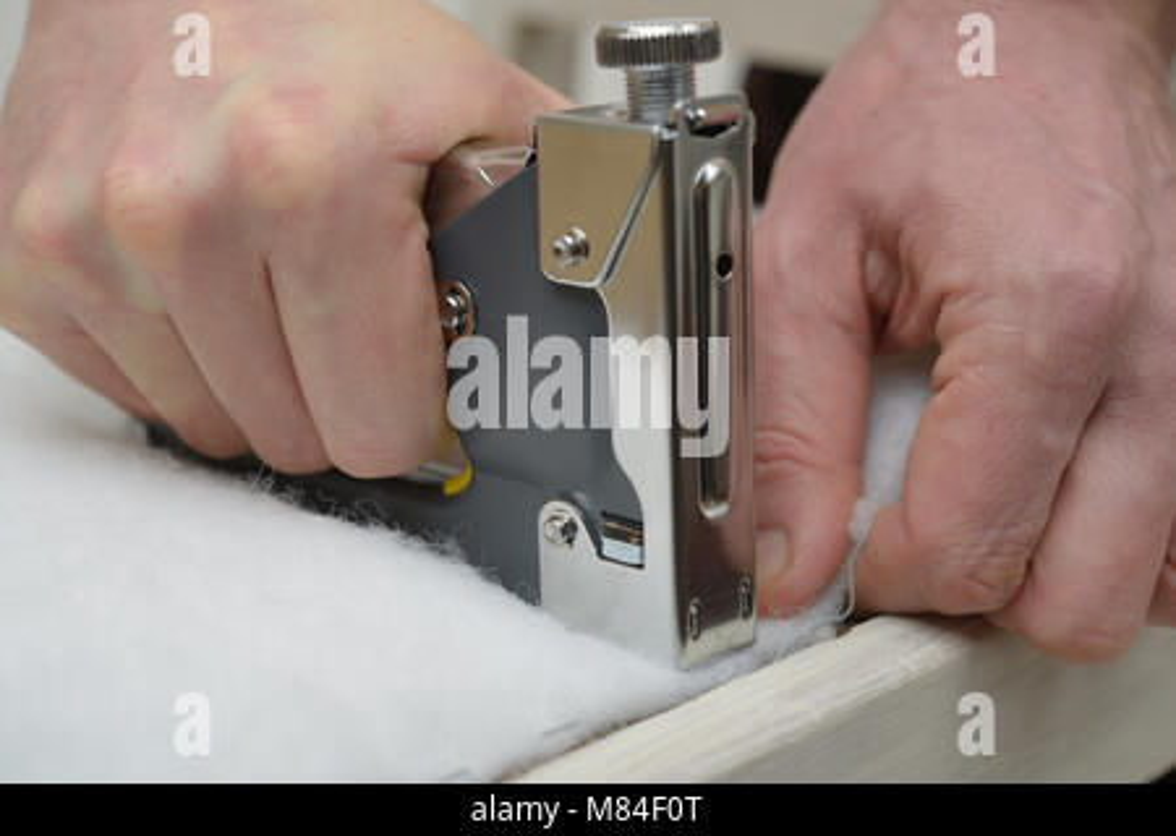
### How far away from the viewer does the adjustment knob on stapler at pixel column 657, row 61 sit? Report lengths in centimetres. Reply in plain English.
Relative to the camera, the adjustment knob on stapler at pixel column 657, row 61 sits at a depth of 36.8 cm.

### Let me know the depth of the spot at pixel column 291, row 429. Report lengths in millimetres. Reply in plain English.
The spot at pixel column 291, row 429 sits 466 mm from the camera.

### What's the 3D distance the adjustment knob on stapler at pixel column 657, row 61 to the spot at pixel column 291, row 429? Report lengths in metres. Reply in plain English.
The adjustment knob on stapler at pixel column 657, row 61 and the spot at pixel column 291, row 429 are 0.147 m apart.

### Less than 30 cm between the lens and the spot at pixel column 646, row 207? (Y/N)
N

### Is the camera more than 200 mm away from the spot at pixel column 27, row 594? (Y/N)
Y

